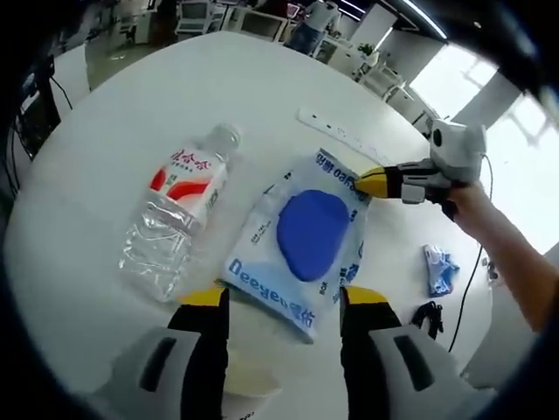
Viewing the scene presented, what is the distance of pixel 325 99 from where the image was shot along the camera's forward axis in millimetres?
389

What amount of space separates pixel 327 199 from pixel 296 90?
11.48 inches

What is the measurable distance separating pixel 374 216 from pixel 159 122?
0.34 metres

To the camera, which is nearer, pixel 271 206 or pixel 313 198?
pixel 271 206

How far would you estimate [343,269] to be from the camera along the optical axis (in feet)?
0.61

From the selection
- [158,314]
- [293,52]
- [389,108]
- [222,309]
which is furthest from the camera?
[389,108]

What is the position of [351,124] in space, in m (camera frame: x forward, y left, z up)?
(0.373, -0.154, 0.191)

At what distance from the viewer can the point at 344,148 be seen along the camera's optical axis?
0.31 meters

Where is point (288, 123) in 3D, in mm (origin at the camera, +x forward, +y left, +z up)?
(278, -7, 136)

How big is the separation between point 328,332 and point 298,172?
184 millimetres

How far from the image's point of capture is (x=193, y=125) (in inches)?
8.12

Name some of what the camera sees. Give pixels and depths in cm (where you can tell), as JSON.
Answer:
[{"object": "power strip", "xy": [336, 131], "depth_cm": 32.5}, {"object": "clear plastic bag", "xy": [306, 241]}, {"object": "white round table", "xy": [131, 105]}, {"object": "black cable", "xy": [428, 317]}, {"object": "clear water bottle", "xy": [179, 210]}]

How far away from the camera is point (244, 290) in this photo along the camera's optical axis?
0.14m

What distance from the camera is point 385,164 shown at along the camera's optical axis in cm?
34.8

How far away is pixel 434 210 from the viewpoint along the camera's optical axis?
0.38 m

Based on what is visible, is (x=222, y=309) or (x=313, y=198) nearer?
(x=222, y=309)

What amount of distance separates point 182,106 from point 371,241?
33.9 cm

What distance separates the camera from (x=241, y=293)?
145 millimetres
